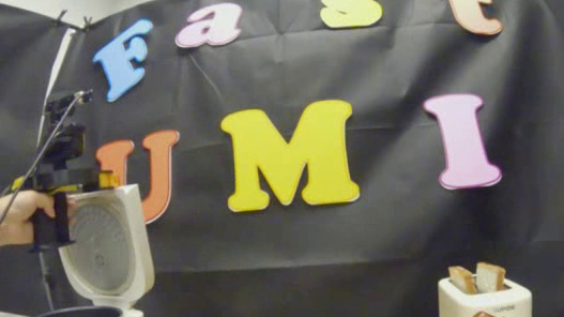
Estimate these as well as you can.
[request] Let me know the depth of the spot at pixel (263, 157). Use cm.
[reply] About 92.7 centimetres
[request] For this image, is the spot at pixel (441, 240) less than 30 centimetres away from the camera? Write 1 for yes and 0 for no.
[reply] 0
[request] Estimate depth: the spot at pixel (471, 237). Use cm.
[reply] About 73.3 centimetres
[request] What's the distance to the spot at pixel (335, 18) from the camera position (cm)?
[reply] About 103.5 centimetres
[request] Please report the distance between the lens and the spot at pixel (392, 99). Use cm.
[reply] About 89.6 centimetres
